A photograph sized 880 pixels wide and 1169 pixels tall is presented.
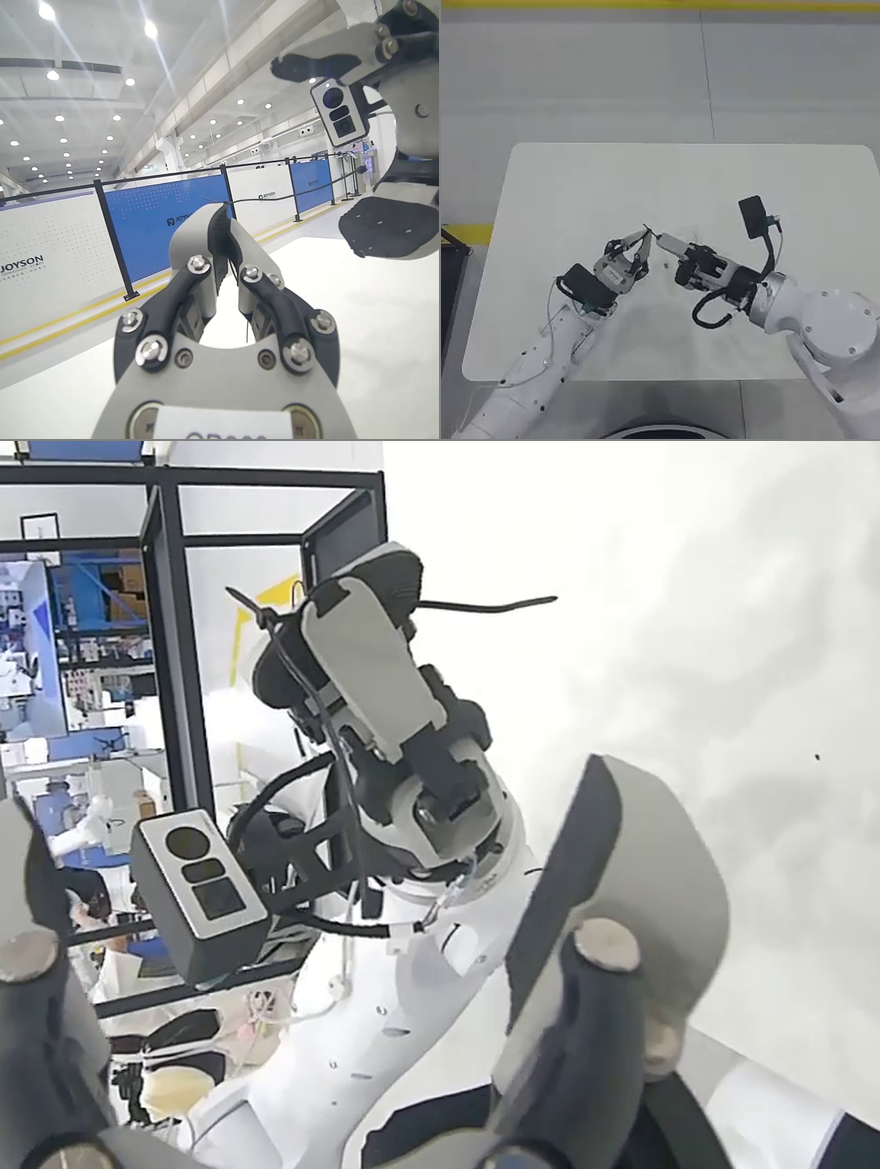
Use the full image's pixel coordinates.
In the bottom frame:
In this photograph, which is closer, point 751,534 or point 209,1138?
point 751,534

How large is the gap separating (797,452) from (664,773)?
164mm

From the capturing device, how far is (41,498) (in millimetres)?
2808

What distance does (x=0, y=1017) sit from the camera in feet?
0.225

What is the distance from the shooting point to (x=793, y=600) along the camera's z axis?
0.280m

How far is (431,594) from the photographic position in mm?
518

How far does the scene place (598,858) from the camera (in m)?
0.095

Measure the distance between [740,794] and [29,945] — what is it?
0.316 m

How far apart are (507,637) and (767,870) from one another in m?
0.221

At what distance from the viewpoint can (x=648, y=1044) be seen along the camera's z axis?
84 mm

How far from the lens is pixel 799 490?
266 mm

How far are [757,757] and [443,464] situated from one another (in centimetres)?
32.6

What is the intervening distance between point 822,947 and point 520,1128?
28.1cm

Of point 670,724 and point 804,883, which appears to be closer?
point 804,883

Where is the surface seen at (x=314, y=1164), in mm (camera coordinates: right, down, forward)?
(-87, 244, 424)

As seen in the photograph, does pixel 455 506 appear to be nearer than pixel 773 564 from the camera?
No

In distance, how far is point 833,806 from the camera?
0.286m

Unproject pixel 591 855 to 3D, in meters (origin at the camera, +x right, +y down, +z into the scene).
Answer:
(0.021, 0.008, 0.096)

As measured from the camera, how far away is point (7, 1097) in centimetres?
6.3

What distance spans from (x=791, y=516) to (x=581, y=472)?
0.131 m

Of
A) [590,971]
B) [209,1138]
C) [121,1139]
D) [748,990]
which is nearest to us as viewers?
[121,1139]

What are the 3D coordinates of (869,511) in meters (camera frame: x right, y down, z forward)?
(0.165, -0.112, 0.247)

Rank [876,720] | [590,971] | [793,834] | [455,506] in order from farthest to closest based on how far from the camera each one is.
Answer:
[455,506]
[793,834]
[876,720]
[590,971]
